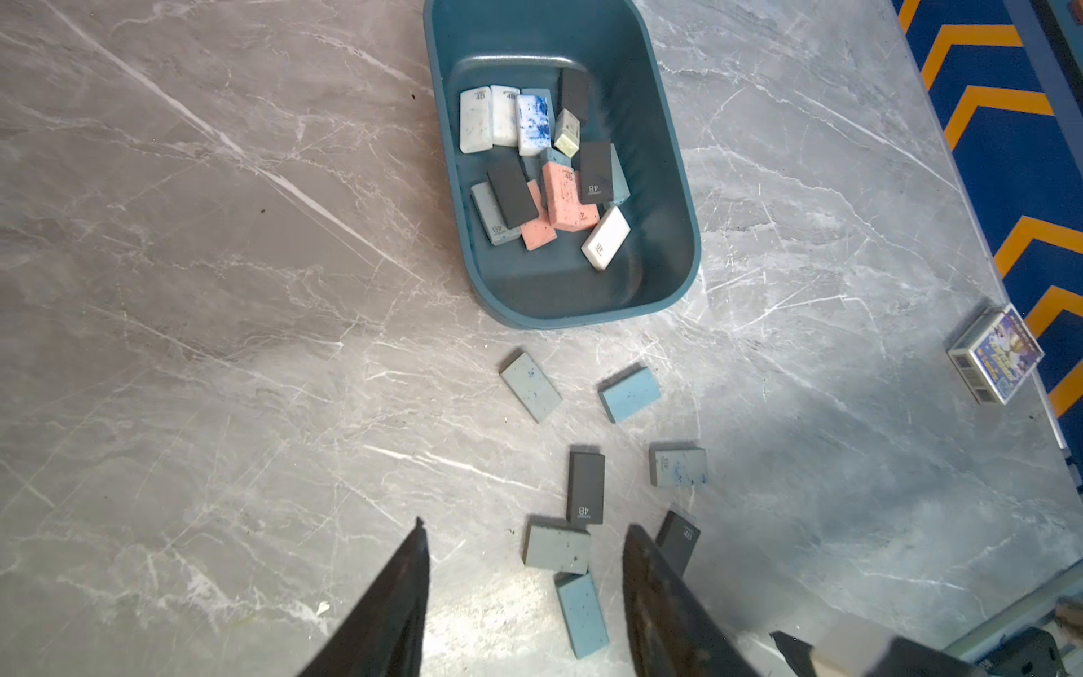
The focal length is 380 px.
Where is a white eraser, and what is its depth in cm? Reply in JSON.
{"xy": [611, 231], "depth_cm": 30.2}
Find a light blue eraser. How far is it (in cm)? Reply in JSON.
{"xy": [524, 377], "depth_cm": 27.5}
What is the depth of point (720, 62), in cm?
38.6
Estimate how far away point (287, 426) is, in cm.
24.5
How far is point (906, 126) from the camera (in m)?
0.43
